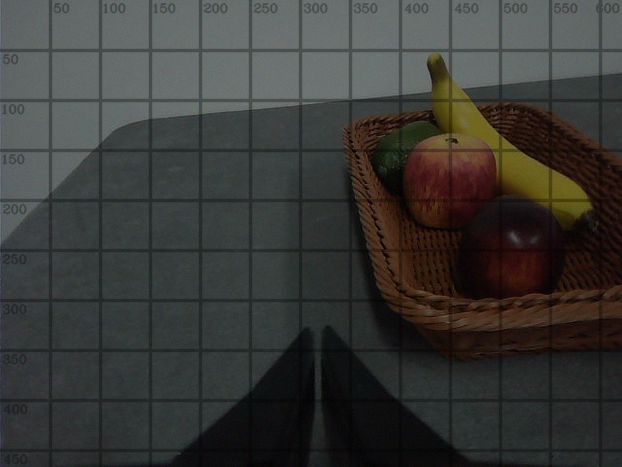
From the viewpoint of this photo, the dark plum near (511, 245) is 25.1 centimeters away.
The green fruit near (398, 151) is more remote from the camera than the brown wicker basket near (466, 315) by 17.4 centimeters.
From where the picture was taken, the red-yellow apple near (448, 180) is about 32.0 centimeters away.
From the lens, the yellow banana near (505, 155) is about 36.5 centimeters away.
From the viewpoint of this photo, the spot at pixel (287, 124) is 63.7 centimeters away.
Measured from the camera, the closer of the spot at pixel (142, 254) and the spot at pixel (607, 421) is the spot at pixel (607, 421).
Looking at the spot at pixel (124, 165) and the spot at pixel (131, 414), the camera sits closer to the spot at pixel (131, 414).
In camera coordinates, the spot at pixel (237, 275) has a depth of 34.2 centimeters.
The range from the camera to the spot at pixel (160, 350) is 28.3 centimeters.
